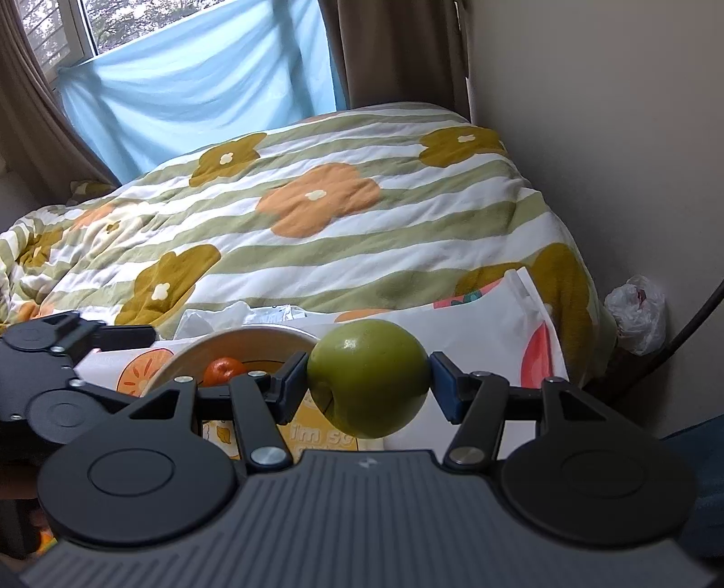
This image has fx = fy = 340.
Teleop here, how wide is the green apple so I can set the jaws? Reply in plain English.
4.6 cm or so.
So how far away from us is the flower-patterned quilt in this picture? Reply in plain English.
68.1 cm from the camera.
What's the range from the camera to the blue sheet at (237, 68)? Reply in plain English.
It's about 113.9 cm away.
